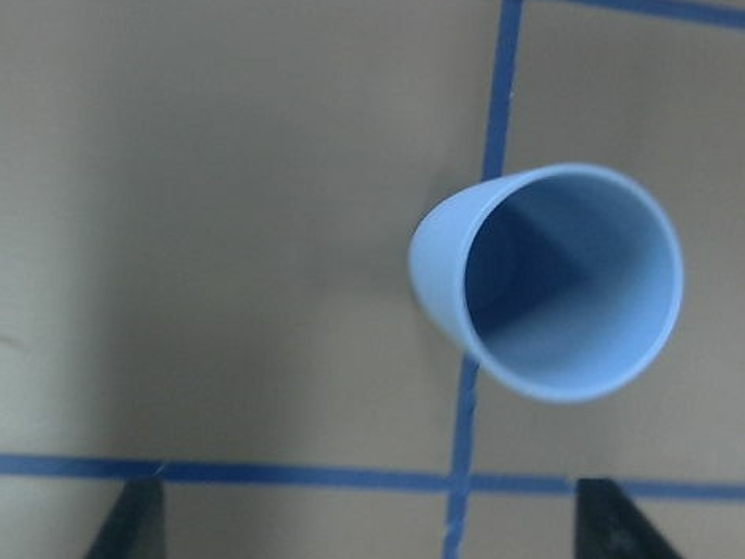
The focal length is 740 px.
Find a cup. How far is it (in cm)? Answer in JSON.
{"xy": [548, 270], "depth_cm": 32.7}
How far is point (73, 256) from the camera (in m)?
0.324
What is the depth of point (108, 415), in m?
0.331
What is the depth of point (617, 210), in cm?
26.8
